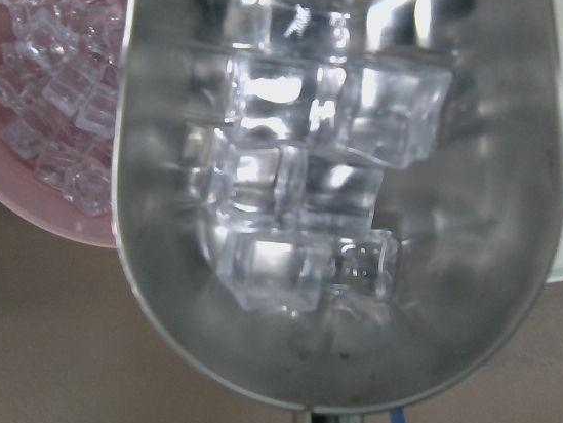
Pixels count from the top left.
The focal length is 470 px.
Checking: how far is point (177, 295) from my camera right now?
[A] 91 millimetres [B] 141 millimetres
B

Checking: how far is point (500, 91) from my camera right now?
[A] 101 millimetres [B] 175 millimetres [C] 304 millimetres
B

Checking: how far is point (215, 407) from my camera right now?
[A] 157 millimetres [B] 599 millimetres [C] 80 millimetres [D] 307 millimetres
D

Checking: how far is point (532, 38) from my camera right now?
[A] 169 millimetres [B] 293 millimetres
A

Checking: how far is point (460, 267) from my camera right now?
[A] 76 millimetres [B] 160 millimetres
B

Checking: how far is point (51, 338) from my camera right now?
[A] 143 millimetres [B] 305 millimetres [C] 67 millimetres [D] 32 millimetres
B

